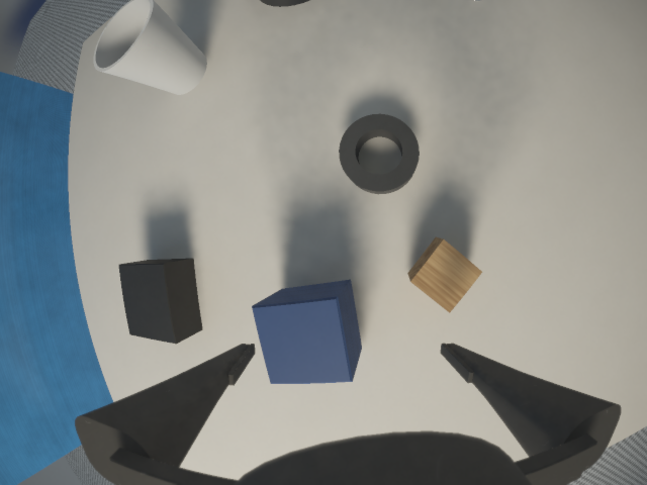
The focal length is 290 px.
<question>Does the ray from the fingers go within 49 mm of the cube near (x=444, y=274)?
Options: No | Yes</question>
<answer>No</answer>
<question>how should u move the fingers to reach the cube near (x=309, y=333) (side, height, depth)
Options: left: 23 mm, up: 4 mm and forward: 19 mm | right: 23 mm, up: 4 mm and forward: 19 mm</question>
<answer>left: 23 mm, up: 4 mm and forward: 19 mm</answer>
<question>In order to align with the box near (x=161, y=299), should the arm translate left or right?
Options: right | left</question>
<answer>left</answer>
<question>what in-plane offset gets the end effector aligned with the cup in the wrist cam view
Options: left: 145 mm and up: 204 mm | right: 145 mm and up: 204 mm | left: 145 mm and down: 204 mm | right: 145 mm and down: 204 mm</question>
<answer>left: 145 mm and up: 204 mm</answer>
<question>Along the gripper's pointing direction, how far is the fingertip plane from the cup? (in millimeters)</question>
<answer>15 mm</answer>
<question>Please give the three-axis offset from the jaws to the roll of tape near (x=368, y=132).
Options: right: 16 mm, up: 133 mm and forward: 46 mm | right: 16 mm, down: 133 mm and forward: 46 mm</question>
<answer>right: 16 mm, up: 133 mm and forward: 46 mm</answer>
